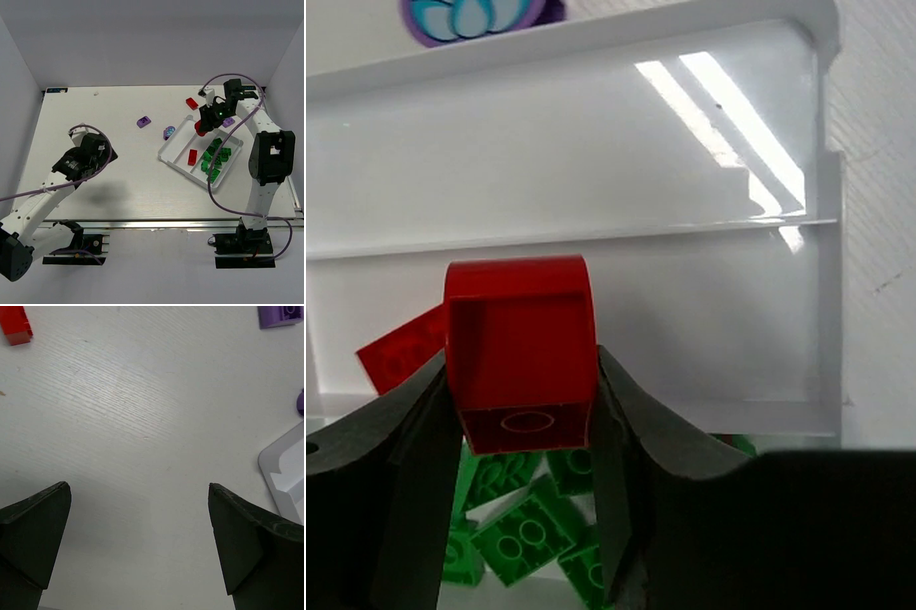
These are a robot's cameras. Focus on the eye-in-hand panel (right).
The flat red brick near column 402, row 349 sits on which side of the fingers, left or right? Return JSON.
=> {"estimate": "left"}
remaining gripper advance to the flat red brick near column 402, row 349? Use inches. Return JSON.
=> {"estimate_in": 2.3}
